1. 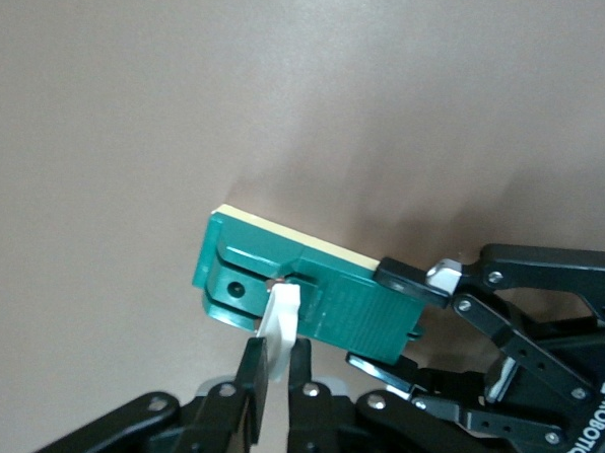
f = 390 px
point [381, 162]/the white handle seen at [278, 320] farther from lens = point [381, 162]
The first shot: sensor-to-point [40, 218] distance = 24.3 centimetres
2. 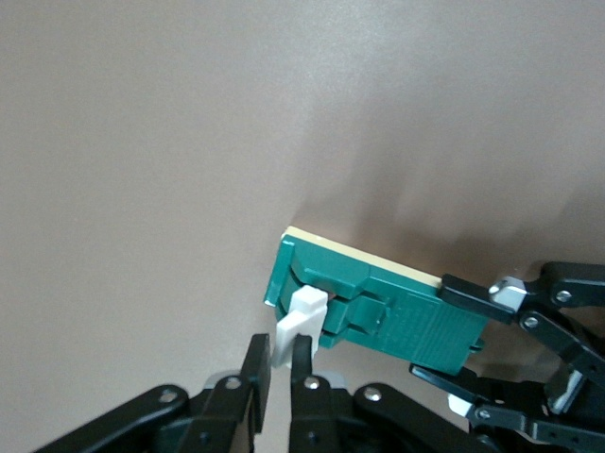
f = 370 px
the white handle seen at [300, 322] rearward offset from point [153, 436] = 6.0 centimetres
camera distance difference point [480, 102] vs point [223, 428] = 9.5 centimetres
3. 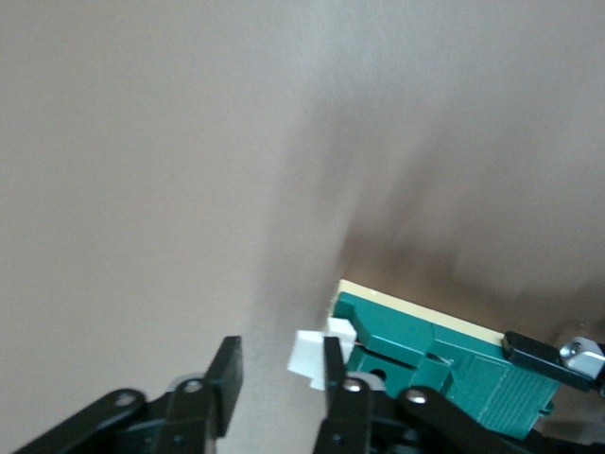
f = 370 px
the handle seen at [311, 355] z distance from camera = 16.0 centimetres
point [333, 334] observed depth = 17.0 centimetres
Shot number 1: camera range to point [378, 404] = 10.8 centimetres
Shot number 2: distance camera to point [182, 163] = 22.4 centimetres
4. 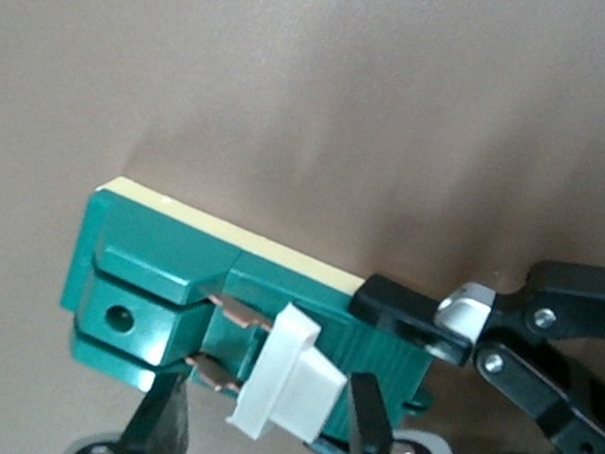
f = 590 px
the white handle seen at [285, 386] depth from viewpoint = 16.9 centimetres
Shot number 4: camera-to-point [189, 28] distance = 18.7 centimetres
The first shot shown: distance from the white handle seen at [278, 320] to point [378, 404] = 6.3 centimetres
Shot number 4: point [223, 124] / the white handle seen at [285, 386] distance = 8.6 centimetres
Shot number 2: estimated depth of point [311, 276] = 17.9 centimetres
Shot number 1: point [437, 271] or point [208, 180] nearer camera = point [437, 271]
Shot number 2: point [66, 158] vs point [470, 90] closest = point [470, 90]
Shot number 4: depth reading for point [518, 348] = 16.1 centimetres
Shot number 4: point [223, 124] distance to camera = 19.4 centimetres
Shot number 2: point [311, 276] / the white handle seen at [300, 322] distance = 2.6 centimetres
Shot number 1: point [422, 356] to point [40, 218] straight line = 24.7 centimetres
